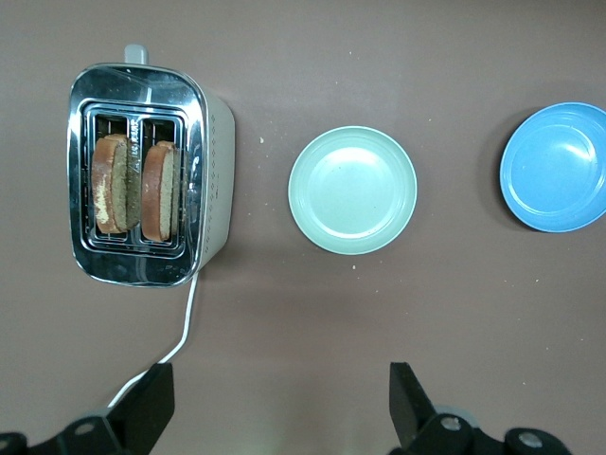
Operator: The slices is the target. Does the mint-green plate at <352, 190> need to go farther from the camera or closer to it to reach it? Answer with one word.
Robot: closer
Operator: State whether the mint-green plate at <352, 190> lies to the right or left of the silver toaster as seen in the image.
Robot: right
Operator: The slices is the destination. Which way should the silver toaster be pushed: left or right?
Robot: left
